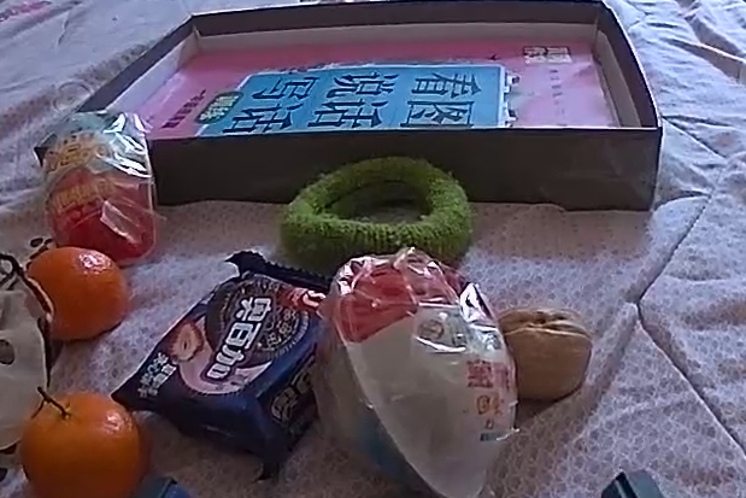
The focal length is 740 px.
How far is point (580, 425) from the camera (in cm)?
21.4
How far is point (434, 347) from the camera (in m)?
0.180
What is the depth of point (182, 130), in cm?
40.7
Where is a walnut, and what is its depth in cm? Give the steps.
Pixel: (545, 353)
Endpoints: (538, 308), (564, 399)
Size in the image = √((564 − 538)² + (399 − 308)²) = 95 px
True size ≈ 2.8 cm
Depth = focal length × true size ÷ size in the image = 740 × 2.8 ÷ 95 = 21.8 cm
